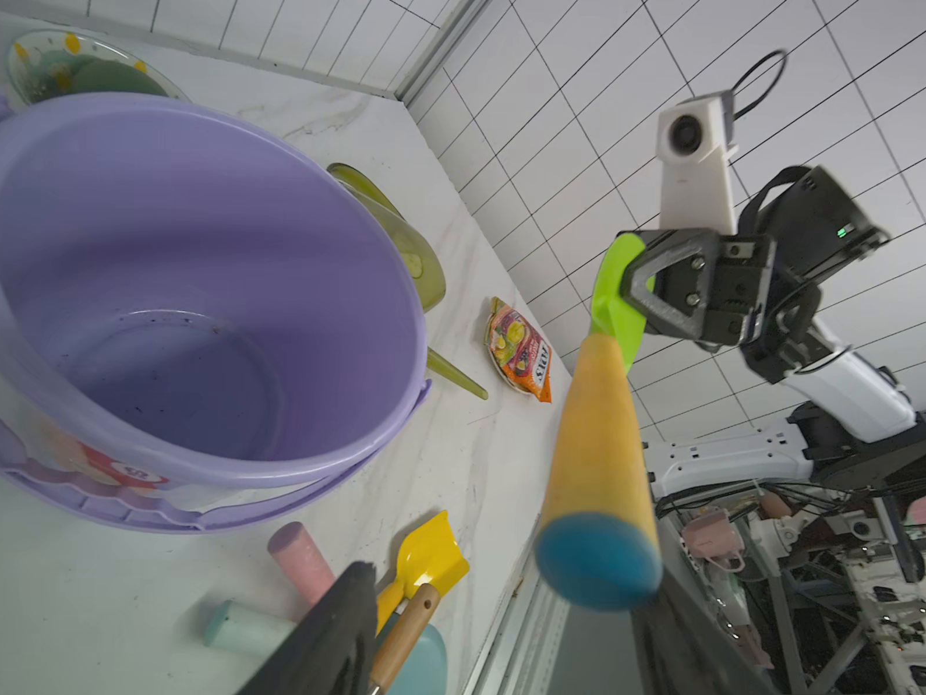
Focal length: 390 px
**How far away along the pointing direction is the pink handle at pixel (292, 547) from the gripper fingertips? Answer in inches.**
4.9 in

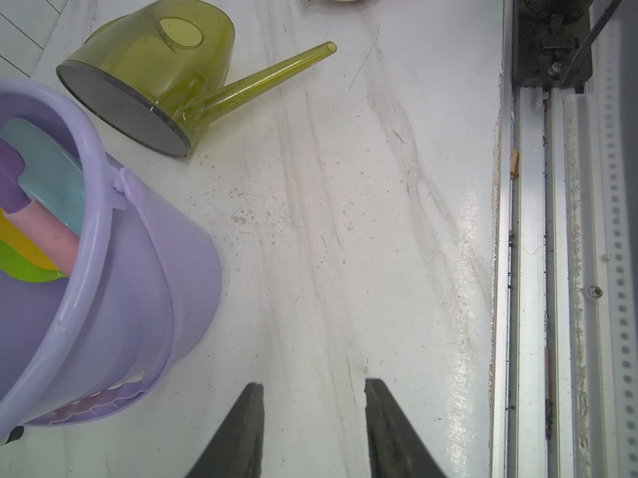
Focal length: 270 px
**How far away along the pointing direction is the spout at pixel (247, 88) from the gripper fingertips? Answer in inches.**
9.8 in

